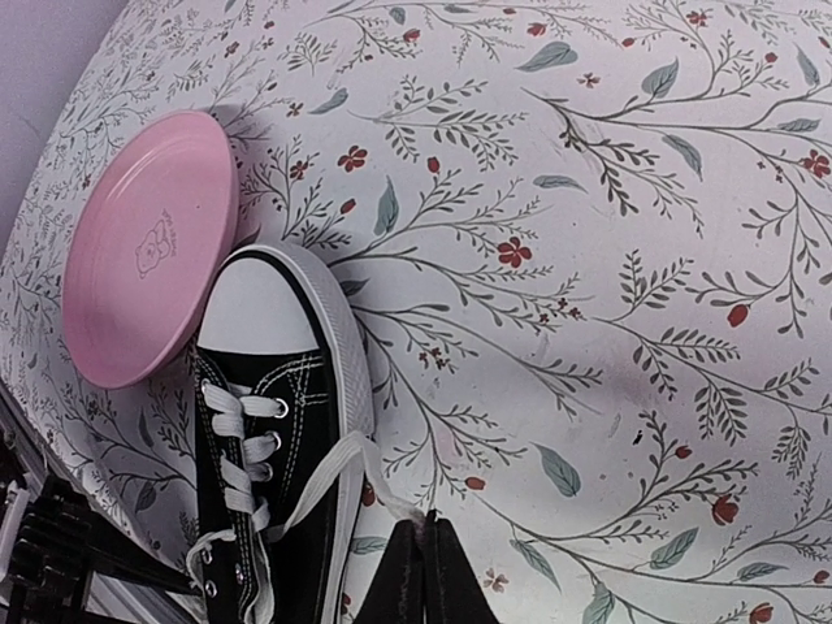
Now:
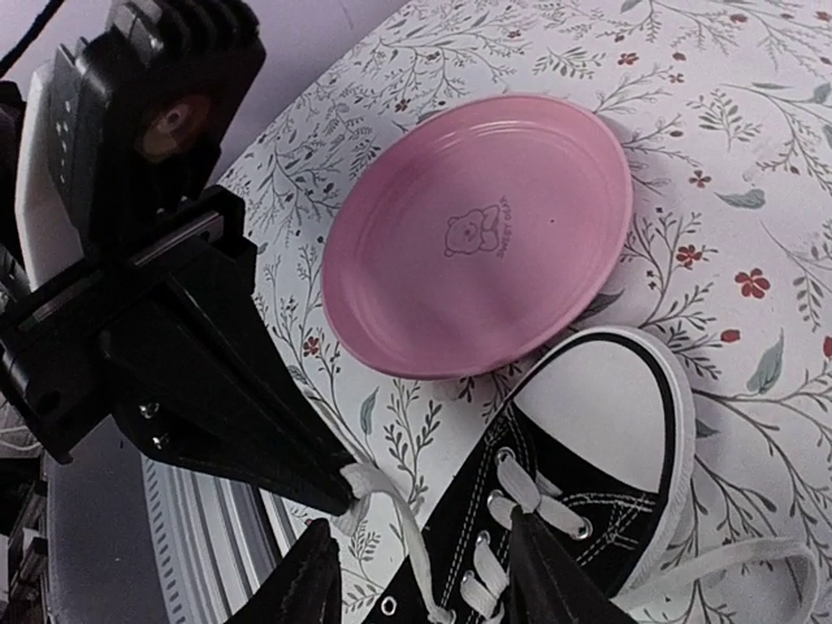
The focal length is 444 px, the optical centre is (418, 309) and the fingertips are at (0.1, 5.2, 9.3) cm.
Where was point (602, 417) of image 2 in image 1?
[248, 317]
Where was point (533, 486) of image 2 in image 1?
[229, 395]
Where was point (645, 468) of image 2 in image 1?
[297, 335]
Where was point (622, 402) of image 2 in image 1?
[256, 297]
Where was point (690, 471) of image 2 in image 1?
[349, 318]
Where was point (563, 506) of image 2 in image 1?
[257, 397]
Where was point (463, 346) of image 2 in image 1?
[168, 330]
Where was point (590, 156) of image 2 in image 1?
[209, 142]
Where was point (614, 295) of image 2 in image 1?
[255, 232]
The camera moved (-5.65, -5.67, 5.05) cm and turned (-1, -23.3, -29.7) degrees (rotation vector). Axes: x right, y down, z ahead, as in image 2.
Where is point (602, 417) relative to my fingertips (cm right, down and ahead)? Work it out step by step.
In image 1: (248, 317)
Lens distortion: too large to triangulate
Depth ≈ 14.7 cm
Right of the camera ≈ 6.6 cm
Down from the camera ≈ 3.9 cm
Offset = (right, down, depth) - fingertips = (6.6, 3.9, 14.7) - (0.1, 5.2, 9.3) = (6.5, -1.3, 5.4) cm
Between the fingers? no
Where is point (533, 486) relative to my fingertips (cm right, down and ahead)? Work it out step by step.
In image 1: (229, 395)
Lens distortion: too large to triangulate
Depth ≈ 14.7 cm
Right of the camera ≈ 4.1 cm
Down from the camera ≈ 6.3 cm
Offset = (right, down, depth) - fingertips = (4.1, 6.3, 14.7) - (0.1, 5.2, 9.3) = (4.0, 1.1, 5.4) cm
Between the fingers? no
